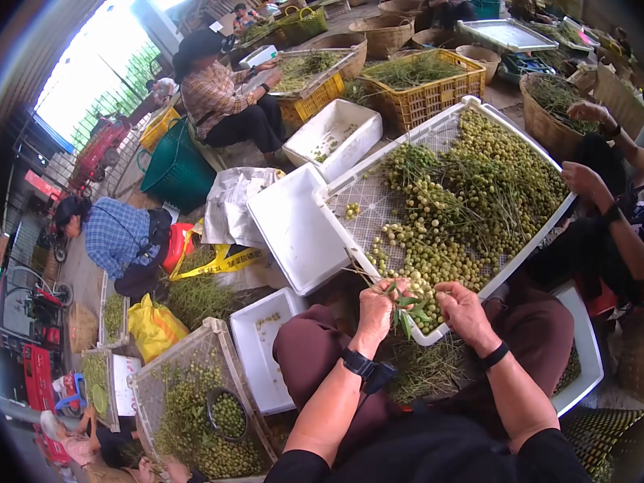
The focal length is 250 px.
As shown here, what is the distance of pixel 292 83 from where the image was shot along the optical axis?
1278 millimetres

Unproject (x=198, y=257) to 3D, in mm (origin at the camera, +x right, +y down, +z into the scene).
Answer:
(-634, 74, 1150)

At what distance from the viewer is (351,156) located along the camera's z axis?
117.7 centimetres

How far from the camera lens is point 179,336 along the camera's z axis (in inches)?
40.10

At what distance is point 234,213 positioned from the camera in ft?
3.430

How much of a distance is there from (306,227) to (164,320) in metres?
0.852

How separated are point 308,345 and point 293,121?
143.2 cm

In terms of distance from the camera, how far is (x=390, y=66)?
3.376 feet

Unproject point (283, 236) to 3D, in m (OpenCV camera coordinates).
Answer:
(-0.170, -0.020, 1.074)

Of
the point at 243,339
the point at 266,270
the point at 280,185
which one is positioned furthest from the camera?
the point at 266,270

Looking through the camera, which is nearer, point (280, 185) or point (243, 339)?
point (243, 339)

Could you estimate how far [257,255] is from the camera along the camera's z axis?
3.907 feet

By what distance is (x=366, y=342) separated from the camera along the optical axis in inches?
16.22

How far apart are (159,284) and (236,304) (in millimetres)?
509

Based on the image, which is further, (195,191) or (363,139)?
(195,191)

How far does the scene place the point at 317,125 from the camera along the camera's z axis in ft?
4.168

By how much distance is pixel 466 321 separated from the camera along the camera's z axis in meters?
0.362

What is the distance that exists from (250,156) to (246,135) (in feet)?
0.940

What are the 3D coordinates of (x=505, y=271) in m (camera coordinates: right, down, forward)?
(0.494, 0.076, 0.527)

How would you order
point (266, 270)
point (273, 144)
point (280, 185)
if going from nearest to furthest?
point (280, 185)
point (266, 270)
point (273, 144)

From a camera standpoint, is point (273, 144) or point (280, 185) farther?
point (273, 144)

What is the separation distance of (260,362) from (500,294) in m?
1.023

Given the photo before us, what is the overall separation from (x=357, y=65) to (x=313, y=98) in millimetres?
566
